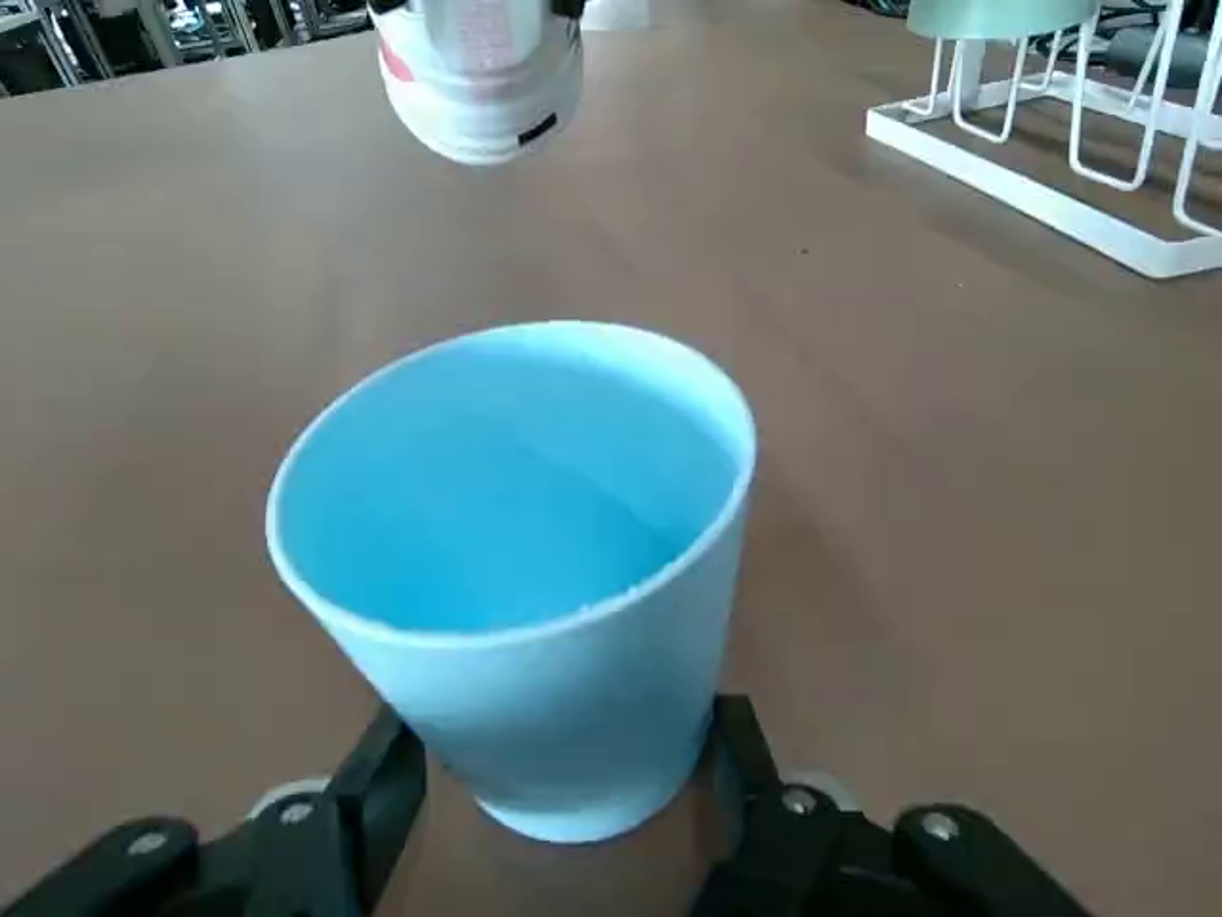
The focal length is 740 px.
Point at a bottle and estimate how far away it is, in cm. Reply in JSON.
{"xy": [476, 75], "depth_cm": 22.2}
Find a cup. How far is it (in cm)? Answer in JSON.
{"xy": [510, 554], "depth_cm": 16.7}
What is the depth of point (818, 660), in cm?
17.7
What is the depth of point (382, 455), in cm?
13.8
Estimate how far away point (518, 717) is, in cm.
10.3
